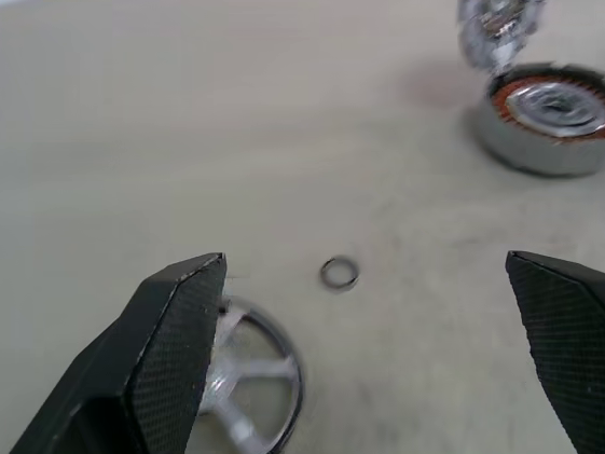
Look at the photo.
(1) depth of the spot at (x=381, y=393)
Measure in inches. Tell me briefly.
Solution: 7.2 inches or so.
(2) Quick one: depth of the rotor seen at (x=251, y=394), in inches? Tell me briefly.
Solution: Somewhere near 7.3 inches.
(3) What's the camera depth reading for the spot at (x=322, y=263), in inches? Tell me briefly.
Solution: Its depth is about 9.2 inches.
